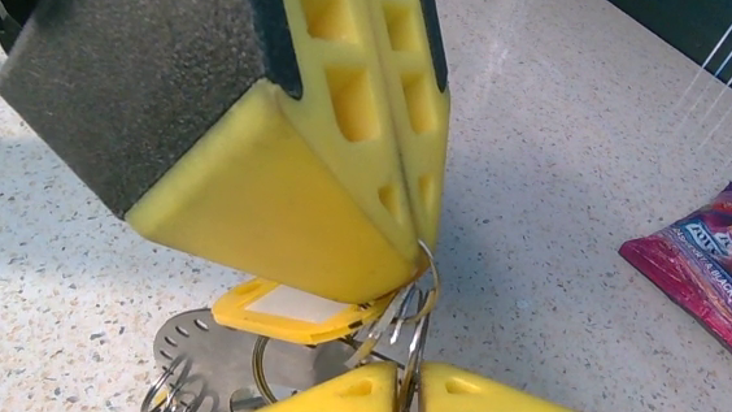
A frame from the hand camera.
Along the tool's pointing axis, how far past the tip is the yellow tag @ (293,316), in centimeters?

Something like 1.3 cm.

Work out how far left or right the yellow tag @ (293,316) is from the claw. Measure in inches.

About 0.9 in left.

